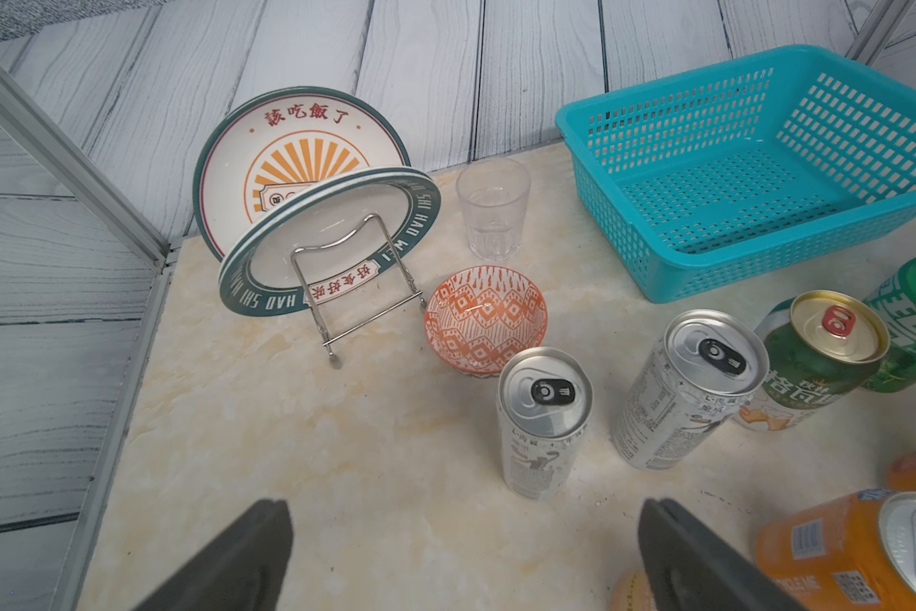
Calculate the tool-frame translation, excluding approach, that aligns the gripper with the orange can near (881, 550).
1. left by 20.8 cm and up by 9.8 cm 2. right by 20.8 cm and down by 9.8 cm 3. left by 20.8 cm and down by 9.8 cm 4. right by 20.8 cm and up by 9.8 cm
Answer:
2. right by 20.8 cm and down by 9.8 cm
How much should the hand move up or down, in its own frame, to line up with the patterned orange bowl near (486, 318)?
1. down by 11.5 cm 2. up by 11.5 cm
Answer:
1. down by 11.5 cm
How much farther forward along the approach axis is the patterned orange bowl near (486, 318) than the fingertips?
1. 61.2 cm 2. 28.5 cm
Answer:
2. 28.5 cm
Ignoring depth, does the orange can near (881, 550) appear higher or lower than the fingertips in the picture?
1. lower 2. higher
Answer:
1. lower
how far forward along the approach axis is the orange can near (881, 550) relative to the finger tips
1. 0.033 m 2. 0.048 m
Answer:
2. 0.048 m
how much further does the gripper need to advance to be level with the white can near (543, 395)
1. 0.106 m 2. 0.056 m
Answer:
1. 0.106 m
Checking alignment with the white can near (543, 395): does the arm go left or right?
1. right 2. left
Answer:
1. right
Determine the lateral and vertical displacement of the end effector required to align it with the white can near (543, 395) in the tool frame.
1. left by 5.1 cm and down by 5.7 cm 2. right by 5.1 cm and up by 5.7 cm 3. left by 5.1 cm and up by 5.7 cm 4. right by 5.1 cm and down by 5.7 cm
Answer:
4. right by 5.1 cm and down by 5.7 cm
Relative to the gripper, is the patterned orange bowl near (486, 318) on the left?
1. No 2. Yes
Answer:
1. No
